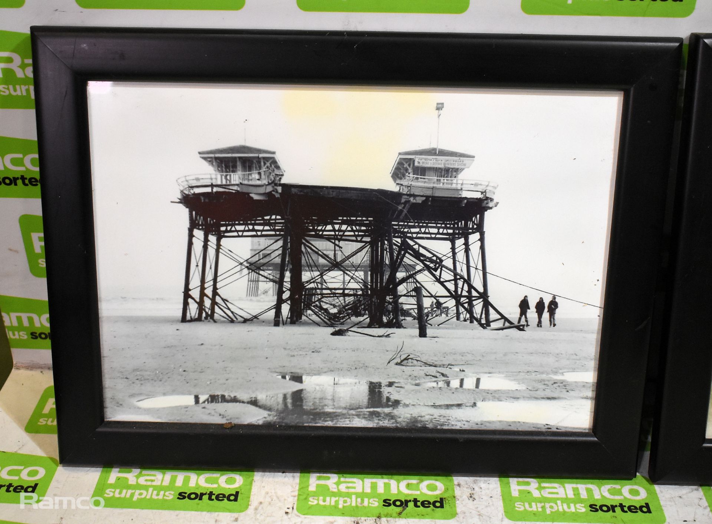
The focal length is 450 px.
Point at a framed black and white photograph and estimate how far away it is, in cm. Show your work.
Pixel: (352, 247)
Edge pixels: (48, 242), (661, 252)
Apparent size = sqrt((661 - 48)^2 + (252 - 242)^2) = 613 px
Actual size ≈ 47.4 cm
Depth = focal length * actual size / apparent size = 450 * 47.4 / 613 = 34.8 cm
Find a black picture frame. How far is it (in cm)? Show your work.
Pixel: (355, 67)
Edge pixels: (46, 226), (659, 241)
Apparent size = sqrt((659 - 46)^2 + (241 - 226)^2) = 613 px
Actual size ≈ 44.6 cm
Depth = focal length * actual size / apparent size = 450 * 44.6 / 613 = 32.7 cm
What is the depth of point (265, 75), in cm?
32.2
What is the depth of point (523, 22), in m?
0.33
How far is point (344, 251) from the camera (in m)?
0.35
